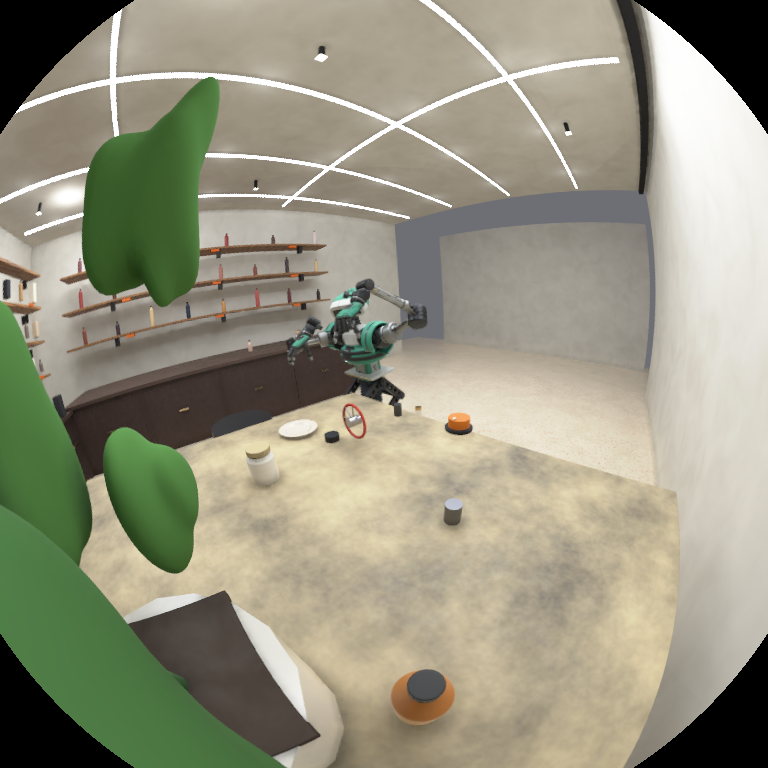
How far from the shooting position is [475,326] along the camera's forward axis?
291.57 inches

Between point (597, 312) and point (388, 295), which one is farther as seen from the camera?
point (597, 312)

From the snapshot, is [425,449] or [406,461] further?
[425,449]

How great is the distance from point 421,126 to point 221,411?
12.952ft

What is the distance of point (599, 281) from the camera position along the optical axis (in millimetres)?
4560

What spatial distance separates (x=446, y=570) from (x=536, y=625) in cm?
20.5

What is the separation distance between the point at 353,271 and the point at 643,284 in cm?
645.7

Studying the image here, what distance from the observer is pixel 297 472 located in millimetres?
779

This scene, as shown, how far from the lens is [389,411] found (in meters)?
1.200

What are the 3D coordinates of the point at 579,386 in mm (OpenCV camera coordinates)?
(3232, 41, 3772)

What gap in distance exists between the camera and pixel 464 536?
507 mm

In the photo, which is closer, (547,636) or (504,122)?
(547,636)

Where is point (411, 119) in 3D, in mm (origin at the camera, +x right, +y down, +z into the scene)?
(273, -2629, 1836)

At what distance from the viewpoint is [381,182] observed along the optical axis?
3.416 m

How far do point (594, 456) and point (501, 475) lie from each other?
6.958 feet

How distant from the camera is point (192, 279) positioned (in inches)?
4.46

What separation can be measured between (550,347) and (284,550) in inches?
277.91

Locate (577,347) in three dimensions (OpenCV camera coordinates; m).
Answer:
(4.585, -0.865, 5.391)

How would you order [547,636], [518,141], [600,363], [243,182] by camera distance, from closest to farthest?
1. [547,636]
2. [518,141]
3. [243,182]
4. [600,363]

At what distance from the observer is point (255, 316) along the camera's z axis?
4317mm

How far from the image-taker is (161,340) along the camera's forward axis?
10.733 feet

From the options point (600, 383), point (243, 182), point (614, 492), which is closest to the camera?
point (614, 492)

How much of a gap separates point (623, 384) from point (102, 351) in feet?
28.281
